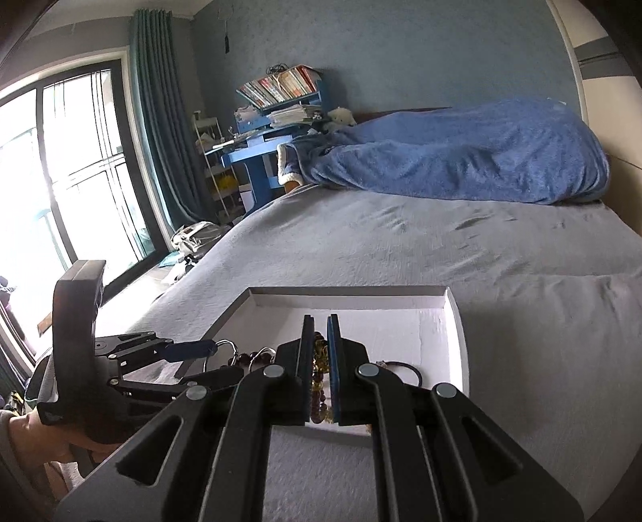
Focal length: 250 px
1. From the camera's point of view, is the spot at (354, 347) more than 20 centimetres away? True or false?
false
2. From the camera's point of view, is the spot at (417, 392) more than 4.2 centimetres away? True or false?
true
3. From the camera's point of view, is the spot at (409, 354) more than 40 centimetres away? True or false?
false
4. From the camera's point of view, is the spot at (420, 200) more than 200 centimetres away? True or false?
false
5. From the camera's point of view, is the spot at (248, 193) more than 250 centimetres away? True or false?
false
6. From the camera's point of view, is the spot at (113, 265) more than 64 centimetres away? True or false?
true
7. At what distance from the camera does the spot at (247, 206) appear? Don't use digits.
two hundred two centimetres
